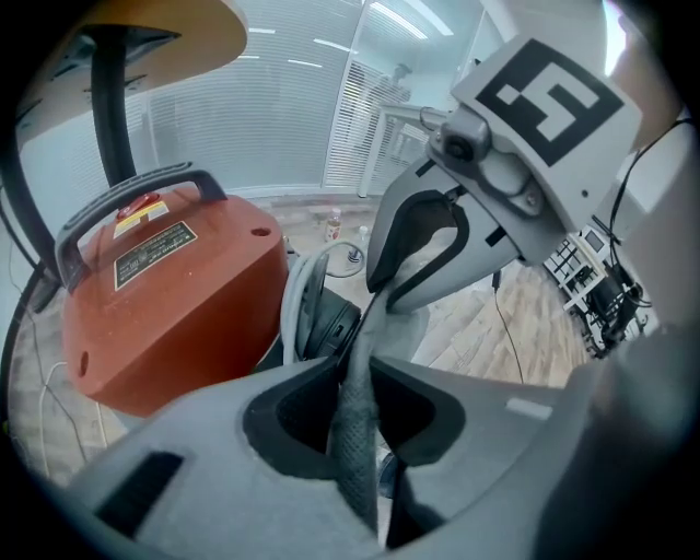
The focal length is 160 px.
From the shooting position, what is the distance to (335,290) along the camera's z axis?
64.8 centimetres

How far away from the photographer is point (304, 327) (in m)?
0.106

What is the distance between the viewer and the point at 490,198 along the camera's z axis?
0.076 meters

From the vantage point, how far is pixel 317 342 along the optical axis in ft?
0.354

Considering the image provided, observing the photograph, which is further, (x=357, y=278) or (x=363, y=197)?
(x=363, y=197)

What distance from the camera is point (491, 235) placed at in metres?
0.082

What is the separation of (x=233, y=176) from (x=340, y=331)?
120.5cm

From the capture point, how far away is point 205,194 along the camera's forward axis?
0.345ft

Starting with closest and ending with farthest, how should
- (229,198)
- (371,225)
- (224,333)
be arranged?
(224,333) < (229,198) < (371,225)

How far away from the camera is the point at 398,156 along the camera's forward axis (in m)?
1.216

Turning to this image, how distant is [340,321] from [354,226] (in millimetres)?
940

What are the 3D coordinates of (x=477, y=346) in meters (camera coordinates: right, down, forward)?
(0.574, 0.319, 0.604)

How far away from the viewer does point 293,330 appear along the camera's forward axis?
0.100 metres

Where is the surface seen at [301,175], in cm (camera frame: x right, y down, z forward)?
(-35.2, -72.0, 105.0)

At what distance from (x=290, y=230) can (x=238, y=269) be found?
83.6cm

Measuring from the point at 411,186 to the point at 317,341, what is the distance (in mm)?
131

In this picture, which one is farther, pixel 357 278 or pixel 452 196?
pixel 357 278
